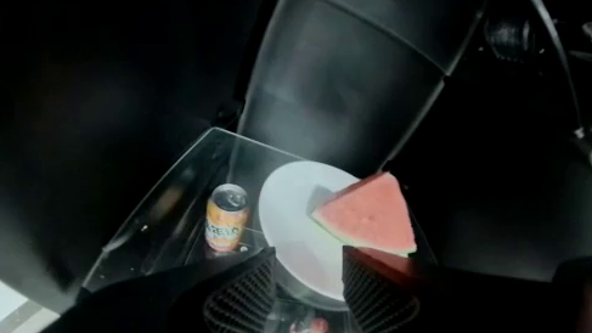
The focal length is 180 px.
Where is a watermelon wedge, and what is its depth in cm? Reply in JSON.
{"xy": [368, 213], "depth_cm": 14.0}
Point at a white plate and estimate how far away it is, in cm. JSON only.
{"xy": [293, 231], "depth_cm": 13.6}
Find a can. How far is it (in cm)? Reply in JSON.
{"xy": [226, 215], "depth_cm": 24.2}
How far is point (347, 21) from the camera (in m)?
0.217
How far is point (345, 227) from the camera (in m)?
0.142
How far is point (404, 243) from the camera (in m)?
0.137
